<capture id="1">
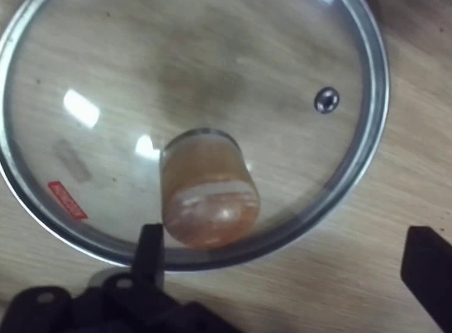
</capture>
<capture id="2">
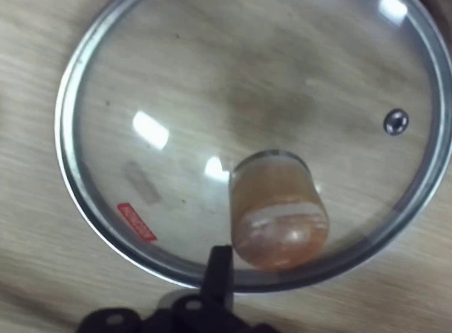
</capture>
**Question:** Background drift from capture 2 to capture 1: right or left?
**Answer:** left

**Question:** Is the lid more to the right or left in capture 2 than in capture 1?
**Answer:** right

